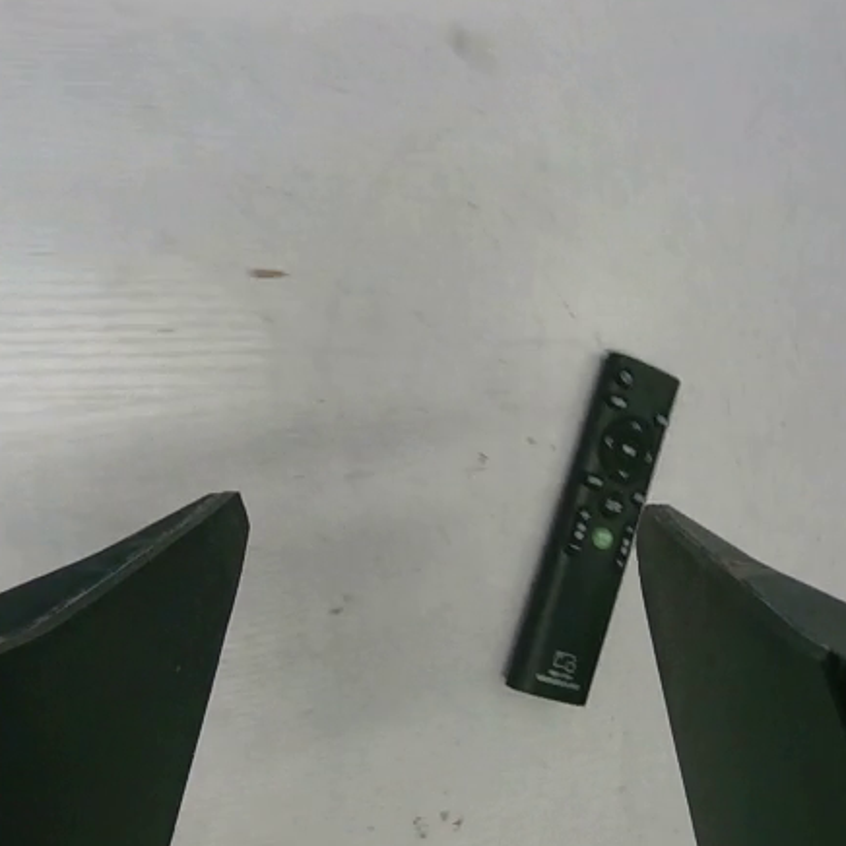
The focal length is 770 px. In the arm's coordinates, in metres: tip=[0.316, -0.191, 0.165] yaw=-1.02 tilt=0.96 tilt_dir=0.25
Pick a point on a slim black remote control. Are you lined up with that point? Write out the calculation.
Slim black remote control: at (573, 596)
Where the gripper would land, going straight down: (298, 476)
Error right in the image ≈ 0.112 m
Error up in the image ≈ -0.050 m
Image right, in the arm's axes = (cos(yaw), sin(yaw)) = (cos(-1.02), sin(-1.02)) = (0.523, -0.852)
Image up, in the arm's axes = (-sin(yaw), cos(yaw)) = (0.852, 0.523)
Move = error right × image right + error up × image up = 0.112 × (0.523, -0.852) + (-0.050) × (0.852, 0.523) = (0.016, -0.122) m
New position = tip + move = (0.316, -0.191) + (0.016, -0.122) = (0.332, -0.313) m
Length of the move = √(0.016² + (-0.122)²) = 0.123 m
Lined up (within 0.02 m)? 0.123 ≥ 0.02, so no
